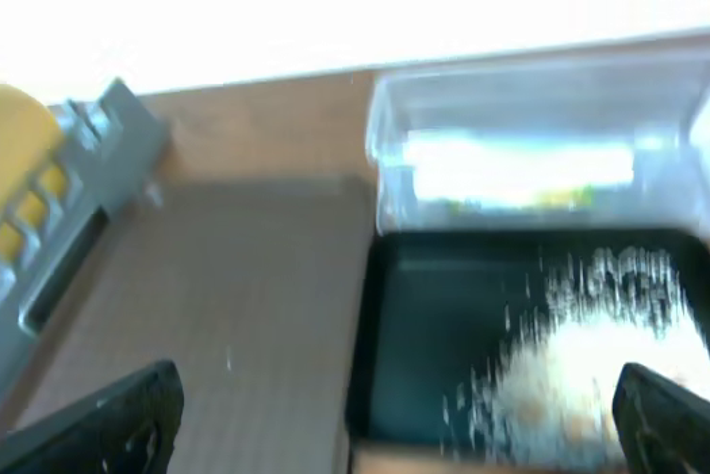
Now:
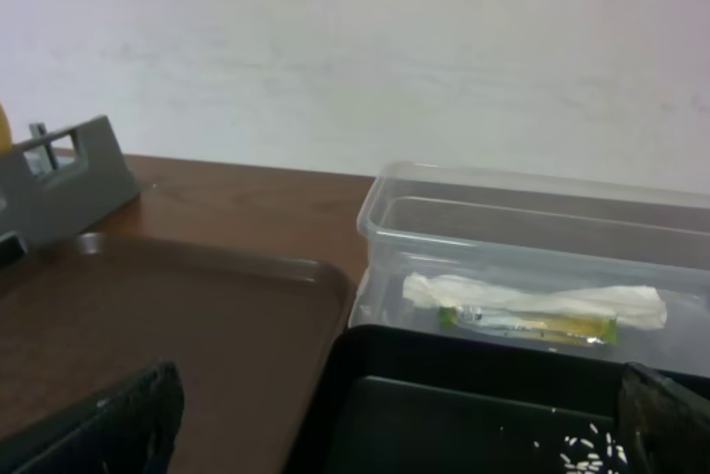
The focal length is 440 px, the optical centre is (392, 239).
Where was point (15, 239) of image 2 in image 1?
[100, 208]
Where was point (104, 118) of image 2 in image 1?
[119, 80]
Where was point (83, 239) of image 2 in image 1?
[149, 194]
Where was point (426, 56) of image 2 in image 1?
out of view
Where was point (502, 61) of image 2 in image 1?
out of view
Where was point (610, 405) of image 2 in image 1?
[583, 254]
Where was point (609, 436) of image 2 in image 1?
[582, 275]
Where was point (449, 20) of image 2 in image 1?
out of view
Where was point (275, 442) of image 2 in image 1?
[344, 322]
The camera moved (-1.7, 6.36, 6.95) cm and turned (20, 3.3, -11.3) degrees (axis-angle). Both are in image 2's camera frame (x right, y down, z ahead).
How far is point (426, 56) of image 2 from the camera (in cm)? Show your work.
Match in image 1: out of view, so can't triangulate
Depth by eye ≈ 54.0 cm
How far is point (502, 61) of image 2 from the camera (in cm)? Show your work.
Match in image 1: out of view, so can't triangulate
Depth by eye ≈ 53.4 cm
